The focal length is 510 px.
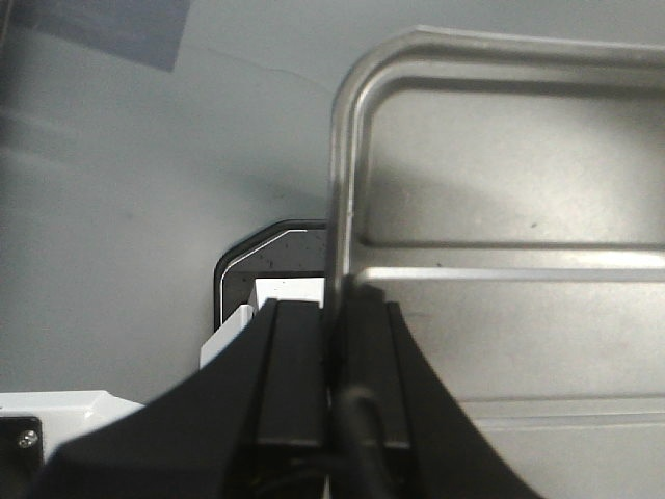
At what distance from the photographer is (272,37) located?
98.6 cm

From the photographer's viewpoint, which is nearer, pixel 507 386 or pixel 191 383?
pixel 191 383

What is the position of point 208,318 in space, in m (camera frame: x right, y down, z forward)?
(-0.222, 0.183, 1.020)

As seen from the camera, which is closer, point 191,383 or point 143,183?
point 191,383

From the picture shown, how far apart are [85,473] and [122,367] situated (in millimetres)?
1043

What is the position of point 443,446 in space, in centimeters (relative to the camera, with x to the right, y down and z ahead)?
(1.8, 3.2, 7.5)

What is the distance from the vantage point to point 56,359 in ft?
3.263

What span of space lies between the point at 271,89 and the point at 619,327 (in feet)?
2.964

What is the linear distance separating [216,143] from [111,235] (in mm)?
268

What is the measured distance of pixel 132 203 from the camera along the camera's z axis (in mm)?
988

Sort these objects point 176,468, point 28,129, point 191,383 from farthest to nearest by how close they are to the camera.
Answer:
point 28,129, point 191,383, point 176,468

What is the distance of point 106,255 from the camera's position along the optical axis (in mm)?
990

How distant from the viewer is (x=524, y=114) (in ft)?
0.476

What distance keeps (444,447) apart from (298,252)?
2.470ft

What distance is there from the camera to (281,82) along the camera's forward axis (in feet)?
3.266

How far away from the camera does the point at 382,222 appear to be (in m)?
0.143

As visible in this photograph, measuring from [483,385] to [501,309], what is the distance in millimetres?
25

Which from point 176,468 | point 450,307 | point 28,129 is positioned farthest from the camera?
point 28,129

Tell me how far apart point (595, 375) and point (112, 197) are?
3.145ft

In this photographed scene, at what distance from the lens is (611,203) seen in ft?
0.502

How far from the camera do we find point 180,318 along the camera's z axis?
1013mm

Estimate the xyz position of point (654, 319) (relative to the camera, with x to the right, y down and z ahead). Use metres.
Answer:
(0.106, 0.029, 0.162)

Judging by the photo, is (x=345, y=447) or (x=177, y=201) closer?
(x=345, y=447)
